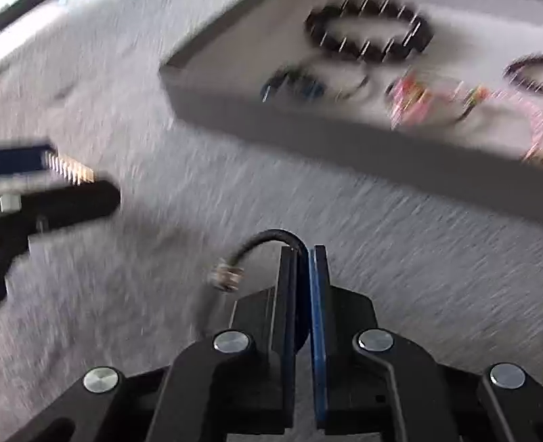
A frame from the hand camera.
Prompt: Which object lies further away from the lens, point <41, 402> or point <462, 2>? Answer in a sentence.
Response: Of point <41, 402> and point <462, 2>, the camera is farther from point <462, 2>.

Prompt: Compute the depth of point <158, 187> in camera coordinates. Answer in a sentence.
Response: Relative to the camera, point <158, 187> sits at a depth of 0.206 m.

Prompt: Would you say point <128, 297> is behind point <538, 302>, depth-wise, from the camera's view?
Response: yep

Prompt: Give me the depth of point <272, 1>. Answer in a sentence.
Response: Seen from the camera, point <272, 1> lies at a depth of 0.274 m.

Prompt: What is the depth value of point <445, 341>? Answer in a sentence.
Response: The range from the camera to point <445, 341> is 0.133 m.

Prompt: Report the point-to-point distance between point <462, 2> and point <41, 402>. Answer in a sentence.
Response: Measured in 3D, the distance from point <462, 2> to point <41, 402> is 0.352 m.

